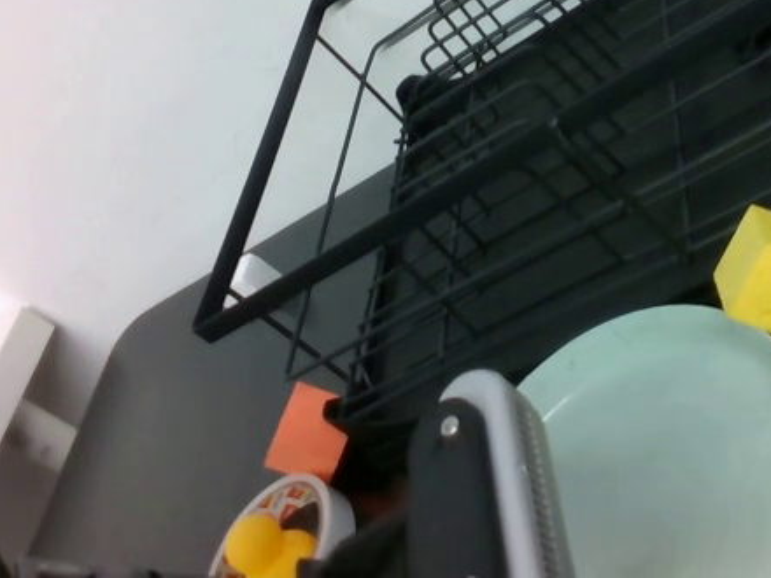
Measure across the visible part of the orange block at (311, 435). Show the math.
True size ≈ 4.4 cm
Edges: (297, 473), (327, 393)
Apparent size = √((327 - 297)² + (473 - 393)²) = 85 px
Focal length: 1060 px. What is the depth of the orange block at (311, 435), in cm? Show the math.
Depth = focal length · true size / apparent size = 1060 · 4.4 / 85 = 54.9 cm
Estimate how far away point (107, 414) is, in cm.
83.1
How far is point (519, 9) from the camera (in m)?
0.753
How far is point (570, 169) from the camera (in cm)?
60.6
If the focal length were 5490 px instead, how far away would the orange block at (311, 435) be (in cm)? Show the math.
Depth = focal length · true size / apparent size = 5490 · 4.4 / 85 = 284.2 cm
